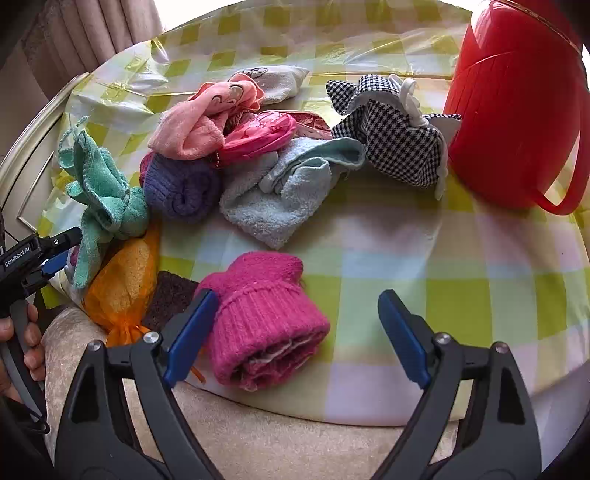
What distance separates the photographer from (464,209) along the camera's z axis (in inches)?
5.86

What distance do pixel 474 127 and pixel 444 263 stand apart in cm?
10.7

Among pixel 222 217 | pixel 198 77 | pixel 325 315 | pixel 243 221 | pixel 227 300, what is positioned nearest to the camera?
pixel 227 300

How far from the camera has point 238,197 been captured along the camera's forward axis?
6.73 inches

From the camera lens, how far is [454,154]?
0.514ft

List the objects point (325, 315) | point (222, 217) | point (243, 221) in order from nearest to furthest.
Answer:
point (325, 315)
point (243, 221)
point (222, 217)

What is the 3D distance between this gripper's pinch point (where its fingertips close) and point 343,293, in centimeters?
2.8

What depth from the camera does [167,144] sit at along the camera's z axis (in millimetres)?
132

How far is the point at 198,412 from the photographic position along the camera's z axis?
0.104 metres

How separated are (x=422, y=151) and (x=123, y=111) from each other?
19.62 inches

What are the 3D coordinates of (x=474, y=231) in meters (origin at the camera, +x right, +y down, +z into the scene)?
(0.137, 0.001, 0.138)

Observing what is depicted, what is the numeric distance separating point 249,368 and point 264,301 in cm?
3.3

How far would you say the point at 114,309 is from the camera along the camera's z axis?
120 millimetres

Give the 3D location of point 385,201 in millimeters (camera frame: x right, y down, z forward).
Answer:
(67, -22, 165)

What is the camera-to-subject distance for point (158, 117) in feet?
1.107

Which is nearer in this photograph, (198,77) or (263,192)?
(263,192)

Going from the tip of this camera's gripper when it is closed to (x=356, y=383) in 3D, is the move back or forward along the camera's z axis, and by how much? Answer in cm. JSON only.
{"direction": "back", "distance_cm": 2.2}

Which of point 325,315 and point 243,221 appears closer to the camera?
point 325,315

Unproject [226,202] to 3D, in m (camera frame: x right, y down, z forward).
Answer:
(-0.055, -0.021, 0.168)

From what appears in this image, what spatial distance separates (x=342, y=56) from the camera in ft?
1.047

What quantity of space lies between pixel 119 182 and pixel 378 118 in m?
0.210

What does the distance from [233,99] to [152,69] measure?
42.6 centimetres

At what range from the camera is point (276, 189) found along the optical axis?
160 millimetres

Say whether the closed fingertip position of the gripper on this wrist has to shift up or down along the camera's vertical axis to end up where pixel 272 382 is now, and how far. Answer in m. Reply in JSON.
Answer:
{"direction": "down", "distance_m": 0.044}

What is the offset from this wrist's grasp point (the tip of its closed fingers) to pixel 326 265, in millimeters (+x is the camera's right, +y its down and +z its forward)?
(17, -14, 19)

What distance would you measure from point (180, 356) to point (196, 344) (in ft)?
0.050

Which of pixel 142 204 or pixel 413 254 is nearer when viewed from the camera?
pixel 413 254
